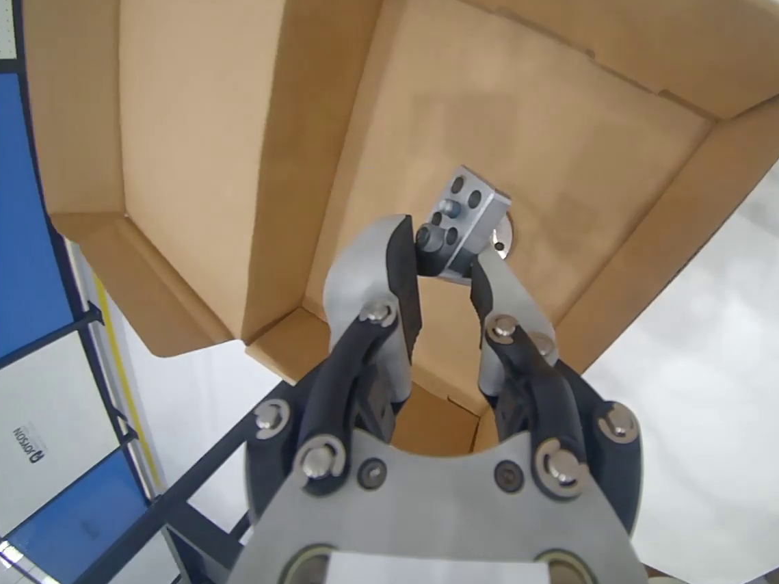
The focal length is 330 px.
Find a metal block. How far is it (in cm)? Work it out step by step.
Location: (467, 213)
Edges: (431, 277), (486, 182)
Size in the image = sqrt((486 - 431)**2 + (277 - 182)**2) = 110 px
True size ~ 4.1 cm
Distance from the camera = focal length * true size / size in the image = 330 * 4.1 / 110 = 12.3 cm
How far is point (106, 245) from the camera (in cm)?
26.8
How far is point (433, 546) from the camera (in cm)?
5.0
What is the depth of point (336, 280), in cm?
10.9
